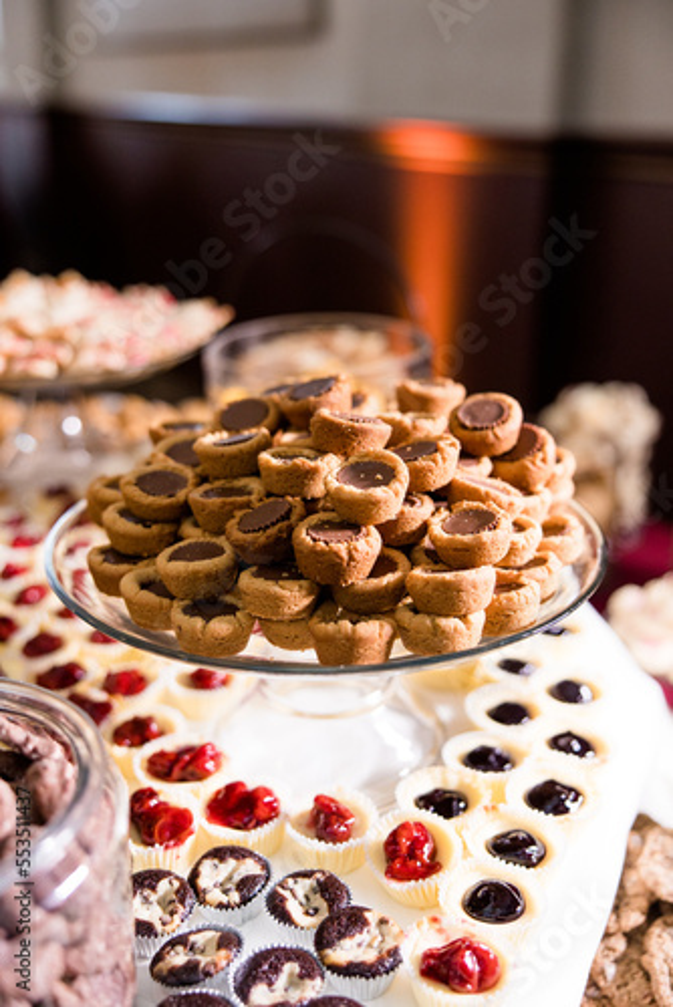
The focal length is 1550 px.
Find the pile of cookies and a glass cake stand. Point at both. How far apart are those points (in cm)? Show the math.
Pile of cookies: pixel (341, 524), depth ≈ 77.9 cm
Glass cake stand: pixel (319, 695), depth ≈ 91.4 cm
Gap in the image plane ≈ 10.4 cm
Depth gap = 91.4 - 77.9 = 13.5 cm
Distance = √(gap in the image plane² + depth gap²) = √(10.4² + 13.5²) = 17.0 cm
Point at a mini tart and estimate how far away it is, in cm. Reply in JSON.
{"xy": [442, 854], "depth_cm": 77.1}
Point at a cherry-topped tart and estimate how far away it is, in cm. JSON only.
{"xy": [462, 965], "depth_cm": 70.1}
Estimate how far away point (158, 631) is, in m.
0.801
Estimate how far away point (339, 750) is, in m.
0.875
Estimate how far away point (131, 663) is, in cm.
95.6
